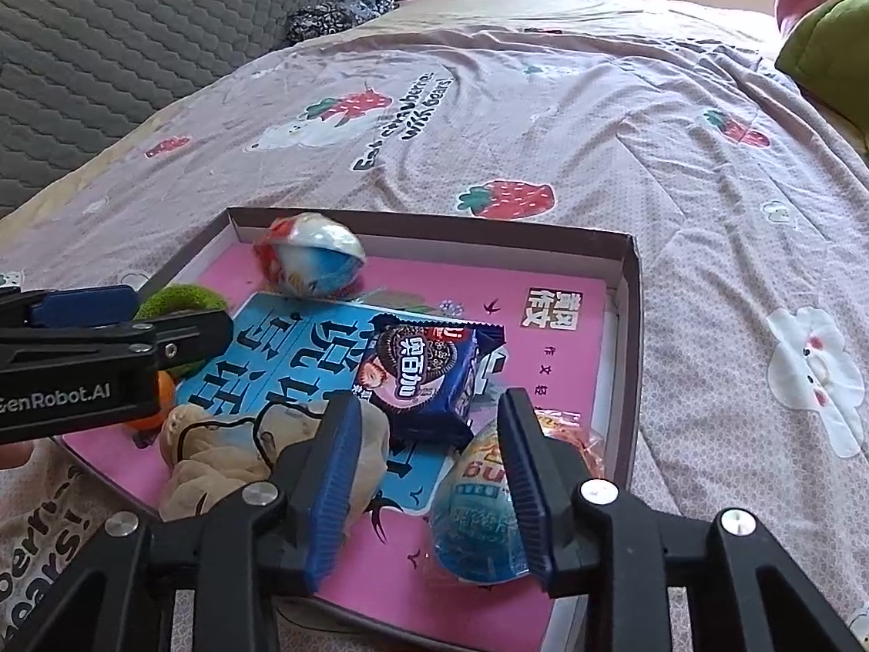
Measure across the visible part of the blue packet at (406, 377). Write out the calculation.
Physical size ≈ 5.3 cm
Edges: (357, 370), (476, 387)
Size in pixels = √((476 - 357)² + (387 - 370)²) = 120 px
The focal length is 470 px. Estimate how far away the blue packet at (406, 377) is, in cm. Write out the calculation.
Distance = focal length · physical size / size in pixels = 470 · 5.3 / 120 = 20.8 cm
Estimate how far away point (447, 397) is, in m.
0.189
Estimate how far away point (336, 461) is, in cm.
9.3
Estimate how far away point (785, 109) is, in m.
0.395
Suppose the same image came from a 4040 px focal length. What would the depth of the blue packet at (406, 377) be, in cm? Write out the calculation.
Distance = focal length · physical size / size in pixels = 4040 · 5.3 / 120 = 178.4 cm
